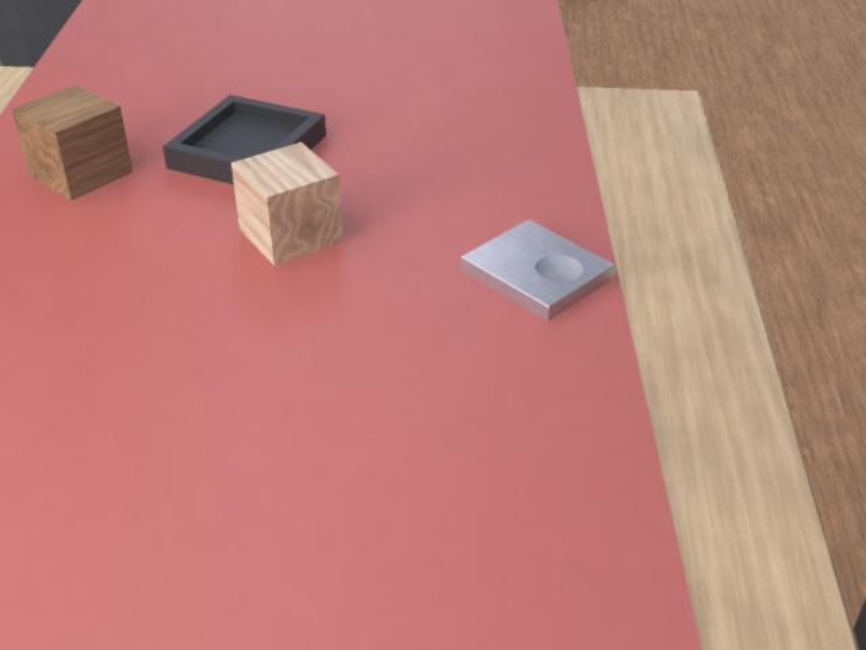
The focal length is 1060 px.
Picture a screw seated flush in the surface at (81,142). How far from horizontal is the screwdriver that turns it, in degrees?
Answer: 0
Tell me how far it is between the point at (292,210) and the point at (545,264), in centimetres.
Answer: 14
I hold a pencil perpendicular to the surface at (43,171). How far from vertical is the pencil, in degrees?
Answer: 90
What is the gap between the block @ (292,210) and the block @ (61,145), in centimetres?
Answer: 10
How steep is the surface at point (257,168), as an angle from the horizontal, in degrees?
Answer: 0
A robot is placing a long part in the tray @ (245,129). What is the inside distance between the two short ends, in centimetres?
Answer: 6
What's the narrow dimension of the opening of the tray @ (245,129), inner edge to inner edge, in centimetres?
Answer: 6
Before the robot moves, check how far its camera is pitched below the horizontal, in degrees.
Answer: 38
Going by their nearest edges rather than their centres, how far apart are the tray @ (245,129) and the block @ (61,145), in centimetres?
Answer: 2
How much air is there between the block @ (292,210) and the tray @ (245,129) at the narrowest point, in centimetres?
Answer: 3
